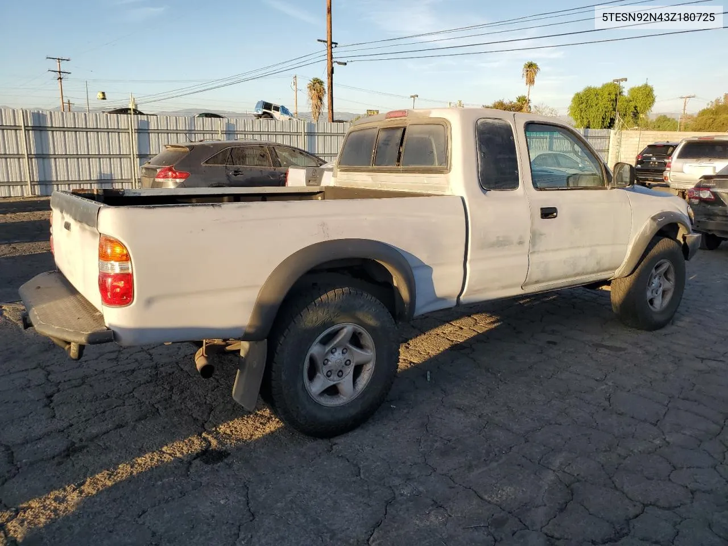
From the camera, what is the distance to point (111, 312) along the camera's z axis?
2.83 metres

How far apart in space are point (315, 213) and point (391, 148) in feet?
5.48

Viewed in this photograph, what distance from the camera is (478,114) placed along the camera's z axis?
422 centimetres

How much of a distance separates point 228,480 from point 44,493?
89 centimetres

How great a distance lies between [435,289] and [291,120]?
59.5 feet

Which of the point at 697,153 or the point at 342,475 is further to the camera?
the point at 697,153

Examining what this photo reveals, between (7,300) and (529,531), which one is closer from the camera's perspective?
(529,531)

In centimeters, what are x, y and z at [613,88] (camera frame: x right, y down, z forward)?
(2087, -1541, 4822)

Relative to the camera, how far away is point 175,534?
258 cm

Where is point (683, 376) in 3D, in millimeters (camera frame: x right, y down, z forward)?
(2501, 807, 4516)

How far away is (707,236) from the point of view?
10.2 meters

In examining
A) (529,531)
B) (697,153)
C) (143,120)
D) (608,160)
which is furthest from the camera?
(608,160)

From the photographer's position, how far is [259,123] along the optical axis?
1969 centimetres

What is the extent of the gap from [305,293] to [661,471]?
86.7 inches

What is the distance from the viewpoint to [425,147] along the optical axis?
171 inches

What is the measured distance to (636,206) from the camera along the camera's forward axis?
5.16 meters

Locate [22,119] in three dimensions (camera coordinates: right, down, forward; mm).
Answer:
(-9317, -4197, 15758)

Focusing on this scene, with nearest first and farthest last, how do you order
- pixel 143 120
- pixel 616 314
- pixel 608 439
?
pixel 608 439
pixel 616 314
pixel 143 120

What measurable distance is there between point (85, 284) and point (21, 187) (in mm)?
15519

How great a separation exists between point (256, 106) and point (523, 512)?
34519 millimetres

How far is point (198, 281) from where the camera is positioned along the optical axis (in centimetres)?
293

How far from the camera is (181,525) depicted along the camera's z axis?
265cm

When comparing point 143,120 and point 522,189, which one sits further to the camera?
point 143,120
